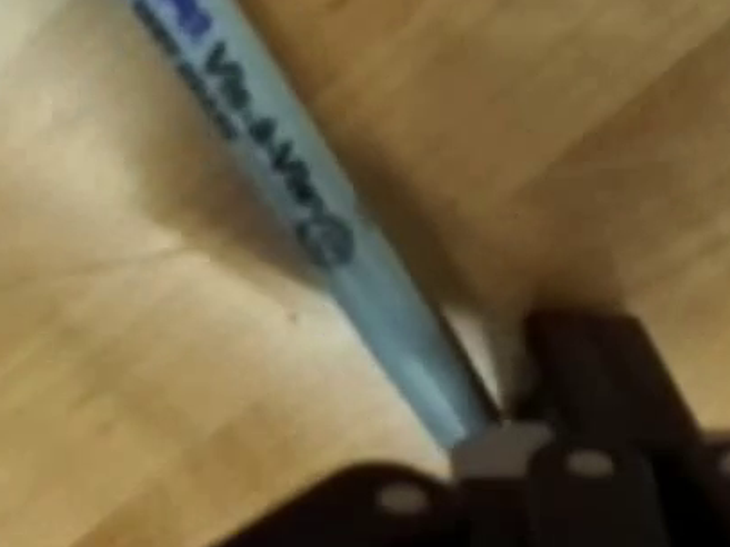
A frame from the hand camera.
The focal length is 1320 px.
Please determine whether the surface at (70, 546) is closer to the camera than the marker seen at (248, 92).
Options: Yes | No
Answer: No
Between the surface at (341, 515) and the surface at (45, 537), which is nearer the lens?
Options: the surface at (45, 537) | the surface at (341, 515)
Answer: the surface at (341, 515)
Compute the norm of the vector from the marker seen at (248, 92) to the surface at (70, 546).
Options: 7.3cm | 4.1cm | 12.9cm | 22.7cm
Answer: 7.3cm
